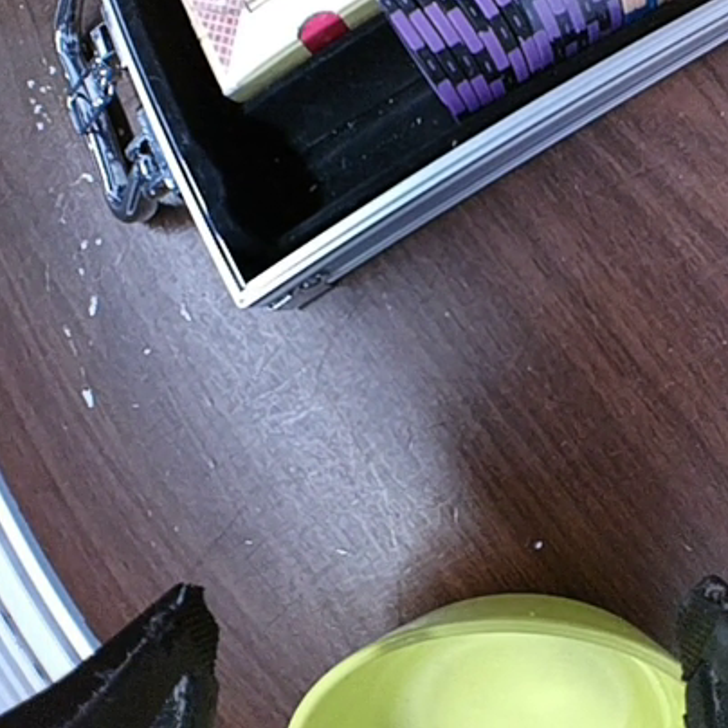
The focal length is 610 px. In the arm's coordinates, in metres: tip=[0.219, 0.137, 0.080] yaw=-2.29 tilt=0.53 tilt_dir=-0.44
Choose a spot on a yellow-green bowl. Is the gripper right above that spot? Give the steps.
Yellow-green bowl: pixel (519, 660)
Going straight down, the gripper lands at: (490, 512)
Offset right in the picture ~ 0.008 m
Offset up in the picture ~ -0.046 m
Picture right, in the arm's axes = (cos(yaw), sin(yaw)) = (cos(-2.29), sin(-2.29)) = (-0.659, -0.752)
Picture up, in the arm's axes = (-sin(yaw), cos(yaw)) = (0.752, -0.659)
Move = offset right * picture right + offset up * picture up = 0.008 * (-0.659, -0.752) + (-0.046) * (0.752, -0.659) = (-0.040, 0.024) m
New position = tip + move = (0.219, 0.137) + (-0.040, 0.024) = (0.179, 0.161) m
Distance to move = sqrt((-0.040)**2 + 0.024**2) = 0.047 m
Lined up (within 0.02 m)? 0.047 >= 0.02, so no
